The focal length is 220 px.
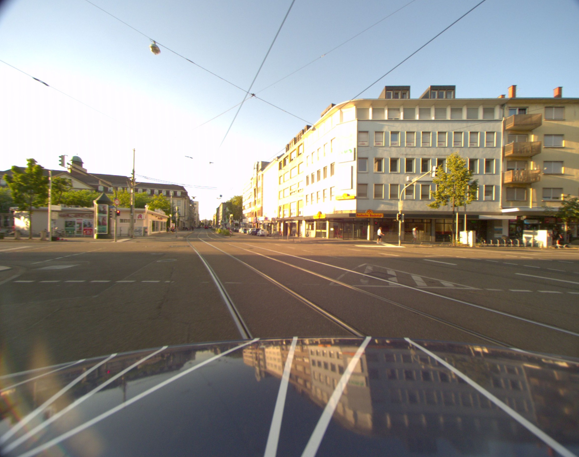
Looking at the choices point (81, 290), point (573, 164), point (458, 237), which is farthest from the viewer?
point (573, 164)

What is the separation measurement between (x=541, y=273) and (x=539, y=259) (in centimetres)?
552

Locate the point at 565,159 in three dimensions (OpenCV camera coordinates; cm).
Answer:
(3156, -788, 2374)

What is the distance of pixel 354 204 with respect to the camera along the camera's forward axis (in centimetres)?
2493

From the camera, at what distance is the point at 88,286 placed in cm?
620

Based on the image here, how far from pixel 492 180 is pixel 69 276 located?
1402 inches

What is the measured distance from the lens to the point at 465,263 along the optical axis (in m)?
10.5

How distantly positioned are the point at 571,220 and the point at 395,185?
642 inches

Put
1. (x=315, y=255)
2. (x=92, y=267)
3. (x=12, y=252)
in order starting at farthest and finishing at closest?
(x=12, y=252) > (x=315, y=255) > (x=92, y=267)

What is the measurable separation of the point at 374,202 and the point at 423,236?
22.6 feet

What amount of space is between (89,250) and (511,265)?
2486 centimetres

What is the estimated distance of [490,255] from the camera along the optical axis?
13.7 metres

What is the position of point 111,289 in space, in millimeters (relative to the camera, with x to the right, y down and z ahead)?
(-4672, 1622, 5874)

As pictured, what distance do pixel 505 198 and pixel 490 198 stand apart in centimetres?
147

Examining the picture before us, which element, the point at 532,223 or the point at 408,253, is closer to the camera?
the point at 408,253

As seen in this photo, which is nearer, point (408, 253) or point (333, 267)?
point (333, 267)

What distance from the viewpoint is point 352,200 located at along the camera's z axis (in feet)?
82.3

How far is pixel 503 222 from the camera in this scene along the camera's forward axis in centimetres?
2408

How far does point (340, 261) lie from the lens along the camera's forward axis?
10.4 m

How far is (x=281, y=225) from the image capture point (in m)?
47.3

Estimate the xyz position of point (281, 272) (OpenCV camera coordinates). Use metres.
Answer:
(-0.27, 1.61, 8.01)

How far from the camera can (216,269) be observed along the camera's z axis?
8548mm

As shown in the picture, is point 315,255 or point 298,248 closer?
point 315,255
